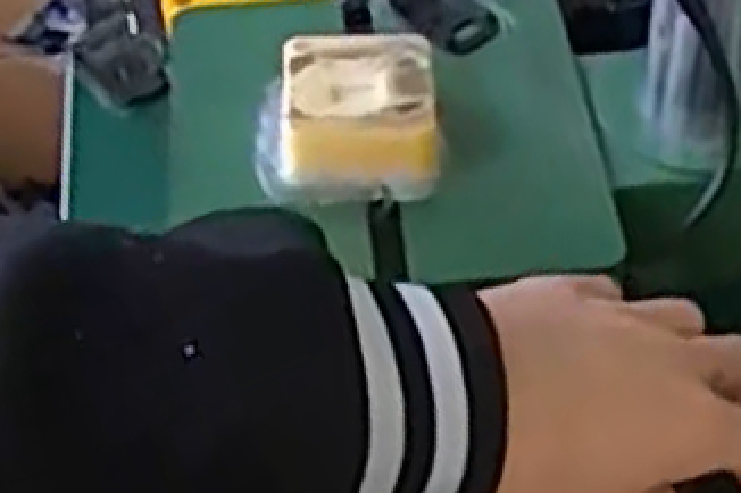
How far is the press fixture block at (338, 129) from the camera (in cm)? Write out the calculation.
Endpoints: (255, 139), (444, 139)
Real size: about 6.7 cm
Size in the image = 444 - 255 = 189 px
Focal length: about 1560 px
Depth = focal length * real size / size in the image = 1560 * 6.7 / 189 = 55.3 cm
